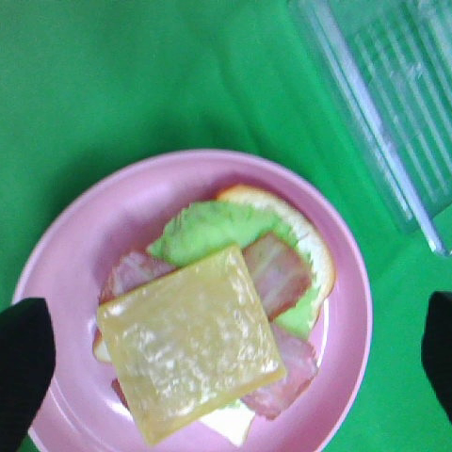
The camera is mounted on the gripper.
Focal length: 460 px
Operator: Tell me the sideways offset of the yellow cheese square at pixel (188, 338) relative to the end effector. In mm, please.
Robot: 26 millimeters to the left.
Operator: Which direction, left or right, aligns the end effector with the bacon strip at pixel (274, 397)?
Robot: Right.
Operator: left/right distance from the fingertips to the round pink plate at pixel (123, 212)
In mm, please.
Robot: 65 millimeters to the left.
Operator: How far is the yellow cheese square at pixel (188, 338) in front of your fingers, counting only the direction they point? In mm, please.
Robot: 117 millimeters.
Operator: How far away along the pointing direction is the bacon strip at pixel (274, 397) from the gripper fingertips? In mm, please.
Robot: 115 millimeters.
